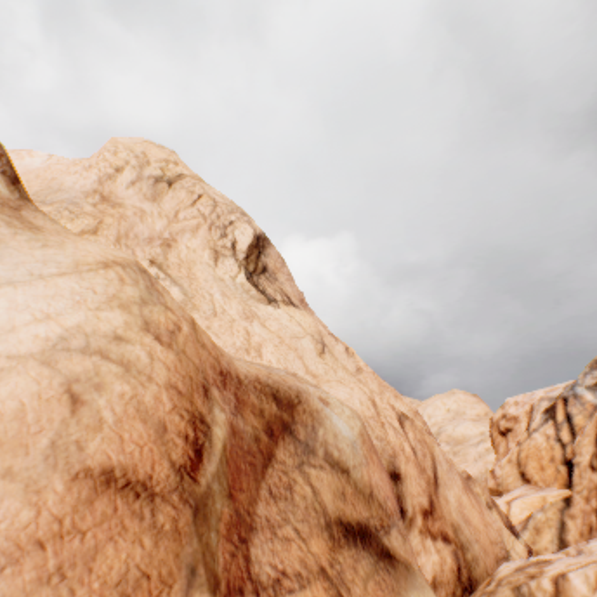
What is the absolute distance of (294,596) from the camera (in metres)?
5.76

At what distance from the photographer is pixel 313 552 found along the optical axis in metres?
6.61

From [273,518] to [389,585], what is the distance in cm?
223

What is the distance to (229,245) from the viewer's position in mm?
15363

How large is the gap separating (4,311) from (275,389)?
11.9ft

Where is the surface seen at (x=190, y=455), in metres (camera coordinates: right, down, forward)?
(-1.03, 1.52, 5.37)

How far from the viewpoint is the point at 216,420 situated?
6.11 meters

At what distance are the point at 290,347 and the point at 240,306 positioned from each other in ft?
5.21

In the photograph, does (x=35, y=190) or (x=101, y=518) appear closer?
(x=101, y=518)

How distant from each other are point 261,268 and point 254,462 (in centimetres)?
918

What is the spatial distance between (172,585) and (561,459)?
34569mm

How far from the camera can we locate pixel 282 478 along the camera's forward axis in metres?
7.25

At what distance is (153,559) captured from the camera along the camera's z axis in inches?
183

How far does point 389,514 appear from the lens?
844 centimetres

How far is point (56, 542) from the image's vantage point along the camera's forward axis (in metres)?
4.39

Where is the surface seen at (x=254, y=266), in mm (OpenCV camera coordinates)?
(-1195, -869, 15449)

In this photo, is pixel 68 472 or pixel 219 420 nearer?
pixel 68 472

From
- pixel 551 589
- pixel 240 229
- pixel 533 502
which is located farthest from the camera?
pixel 533 502

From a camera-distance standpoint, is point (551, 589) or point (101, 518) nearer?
point (101, 518)

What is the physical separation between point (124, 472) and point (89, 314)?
1.66 m

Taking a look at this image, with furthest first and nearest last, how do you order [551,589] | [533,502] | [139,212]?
[533,502]
[139,212]
[551,589]

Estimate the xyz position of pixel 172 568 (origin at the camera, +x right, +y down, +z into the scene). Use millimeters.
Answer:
(-1050, 2276, 4698)

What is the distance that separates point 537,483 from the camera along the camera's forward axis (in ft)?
115
